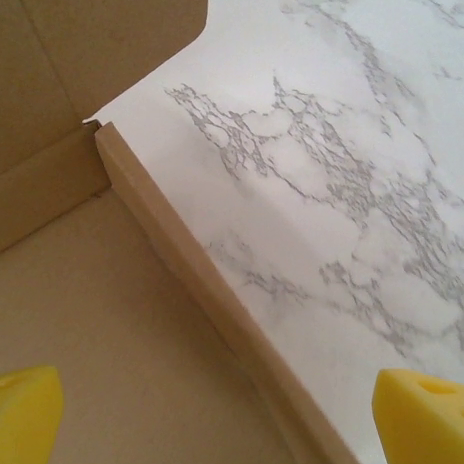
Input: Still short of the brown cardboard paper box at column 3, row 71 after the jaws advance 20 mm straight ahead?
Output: yep
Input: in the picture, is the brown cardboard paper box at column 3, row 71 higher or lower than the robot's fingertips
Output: higher
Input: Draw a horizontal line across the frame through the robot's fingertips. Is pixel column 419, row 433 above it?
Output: nope
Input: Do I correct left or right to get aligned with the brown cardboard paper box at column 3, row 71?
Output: left
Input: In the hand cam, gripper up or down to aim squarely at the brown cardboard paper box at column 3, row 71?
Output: up
